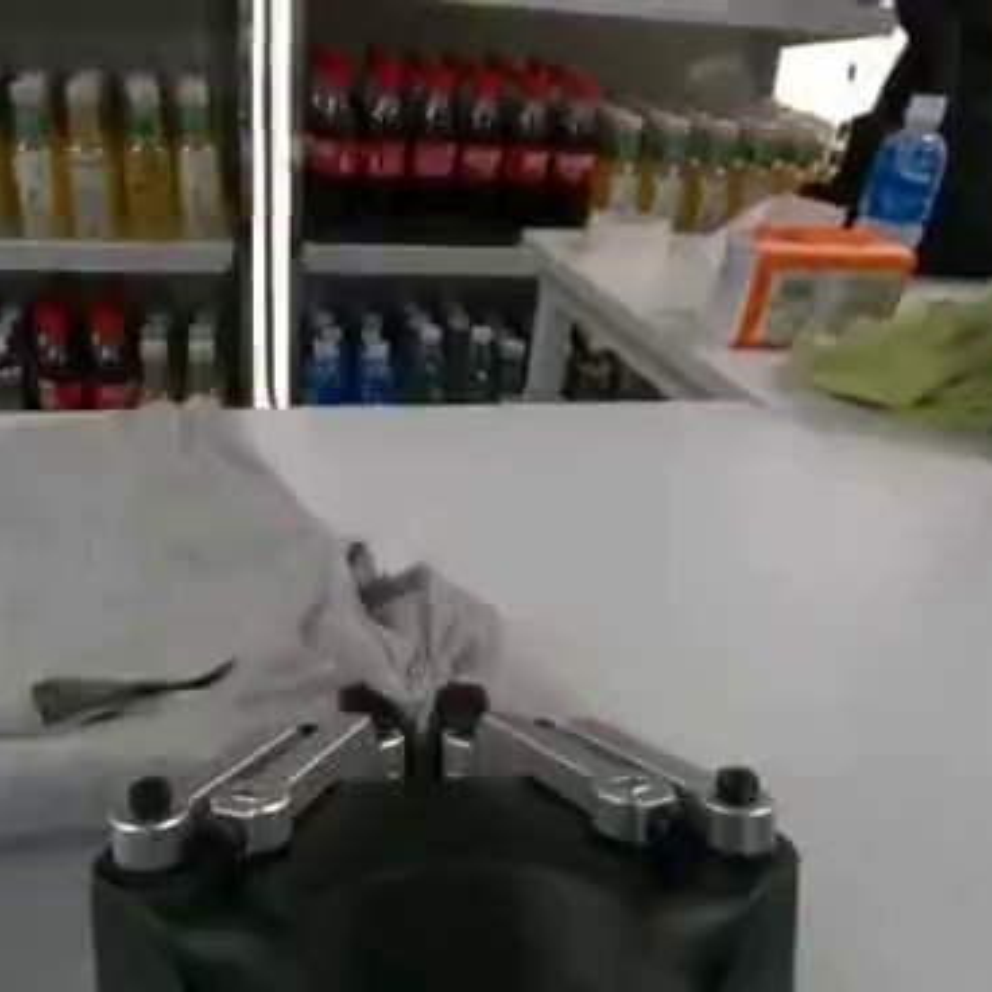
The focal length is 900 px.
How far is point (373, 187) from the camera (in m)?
1.281
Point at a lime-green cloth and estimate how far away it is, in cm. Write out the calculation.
Pixel: (936, 362)
Edge pixels: (907, 309), (938, 423)
Size in the image = sqrt((938 - 907)**2 + (423 - 309)**2) = 118 px
Physical size ~ 9.0 cm
Distance = focal length * physical size / size in the image = 900 * 9.0 / 118 = 68.6 cm
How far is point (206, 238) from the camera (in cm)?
124.9
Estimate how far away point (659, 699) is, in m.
0.358
